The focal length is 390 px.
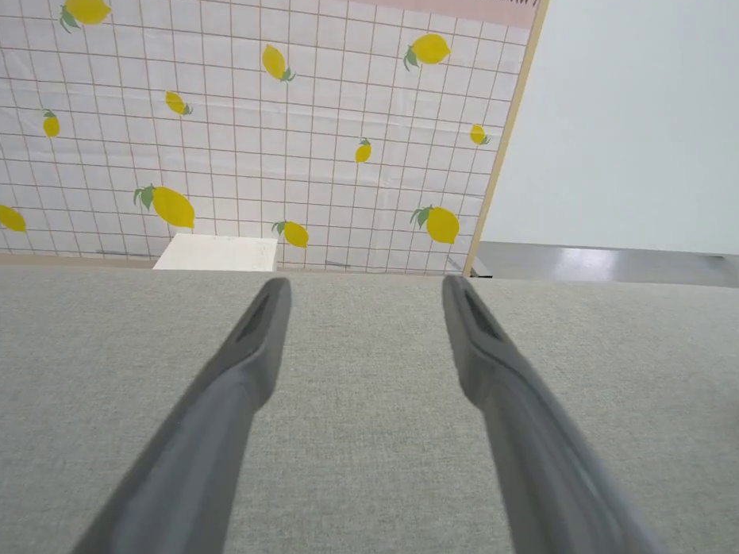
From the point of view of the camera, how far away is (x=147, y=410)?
0.725 feet

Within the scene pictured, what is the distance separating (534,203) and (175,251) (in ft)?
3.128

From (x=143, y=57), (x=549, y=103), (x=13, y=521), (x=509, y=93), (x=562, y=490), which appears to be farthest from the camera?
(x=549, y=103)

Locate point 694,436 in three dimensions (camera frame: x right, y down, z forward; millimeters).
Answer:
(213, 104, 261)

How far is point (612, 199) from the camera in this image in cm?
116.5

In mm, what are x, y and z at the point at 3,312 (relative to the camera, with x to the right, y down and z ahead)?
(-281, 28, 280)

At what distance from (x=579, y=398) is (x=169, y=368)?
27.7 cm

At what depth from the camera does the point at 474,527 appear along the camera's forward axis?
7.53 inches

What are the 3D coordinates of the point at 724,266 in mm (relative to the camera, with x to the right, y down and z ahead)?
(1273, -39, 1420)

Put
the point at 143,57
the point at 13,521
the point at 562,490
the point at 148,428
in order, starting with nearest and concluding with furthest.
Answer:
the point at 562,490 < the point at 13,521 < the point at 148,428 < the point at 143,57

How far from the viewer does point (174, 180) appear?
30.78 inches

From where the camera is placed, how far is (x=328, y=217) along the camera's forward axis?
874mm

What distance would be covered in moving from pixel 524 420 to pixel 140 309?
0.304 meters

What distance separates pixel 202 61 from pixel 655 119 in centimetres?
113.1

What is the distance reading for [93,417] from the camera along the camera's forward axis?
0.698ft

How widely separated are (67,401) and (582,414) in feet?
1.050

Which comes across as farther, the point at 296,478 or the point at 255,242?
the point at 255,242

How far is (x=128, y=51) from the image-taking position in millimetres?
643

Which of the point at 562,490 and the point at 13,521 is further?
the point at 13,521

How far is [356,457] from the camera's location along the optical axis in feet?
0.702

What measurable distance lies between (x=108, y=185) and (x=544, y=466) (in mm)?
924

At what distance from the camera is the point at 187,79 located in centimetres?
68.2

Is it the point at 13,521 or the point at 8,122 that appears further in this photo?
the point at 8,122
